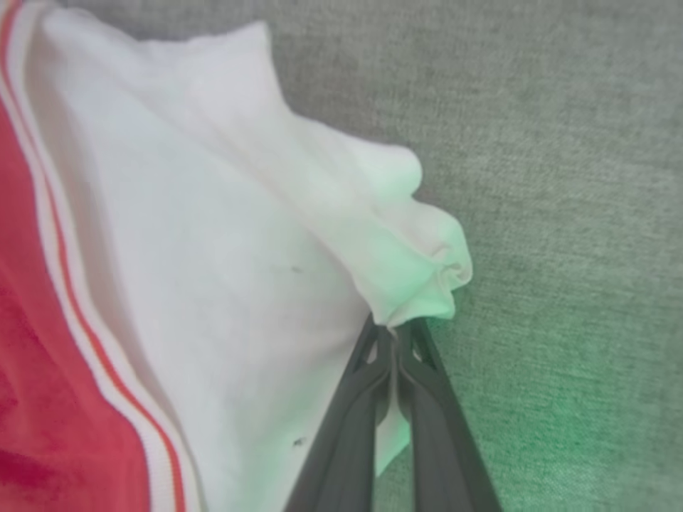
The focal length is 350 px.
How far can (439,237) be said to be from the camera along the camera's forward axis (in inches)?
3.17

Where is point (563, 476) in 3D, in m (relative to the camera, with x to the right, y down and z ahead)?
(0.059, 0.059, 0.085)

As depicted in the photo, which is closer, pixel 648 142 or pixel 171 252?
pixel 648 142

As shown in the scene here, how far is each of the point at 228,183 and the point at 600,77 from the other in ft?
0.303

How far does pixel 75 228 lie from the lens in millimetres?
101

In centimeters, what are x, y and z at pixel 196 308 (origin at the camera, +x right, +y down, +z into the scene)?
(-3.9, 1.4, 10.0)

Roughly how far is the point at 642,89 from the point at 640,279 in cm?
4.4

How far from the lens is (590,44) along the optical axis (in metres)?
0.072

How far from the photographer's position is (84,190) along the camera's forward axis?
0.100m

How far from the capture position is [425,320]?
0.084m

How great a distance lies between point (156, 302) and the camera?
0.334 ft

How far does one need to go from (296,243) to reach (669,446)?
109mm

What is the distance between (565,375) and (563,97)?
67mm

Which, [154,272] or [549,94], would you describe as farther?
[154,272]

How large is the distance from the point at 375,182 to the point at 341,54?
0.107 ft

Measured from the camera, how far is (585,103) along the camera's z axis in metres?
0.073

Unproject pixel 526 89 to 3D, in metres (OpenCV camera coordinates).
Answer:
(0.043, -0.039, 0.076)

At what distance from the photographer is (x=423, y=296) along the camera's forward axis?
83 millimetres

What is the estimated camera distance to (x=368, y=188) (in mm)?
84

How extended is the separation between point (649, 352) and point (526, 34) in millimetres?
82

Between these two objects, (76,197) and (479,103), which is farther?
(76,197)
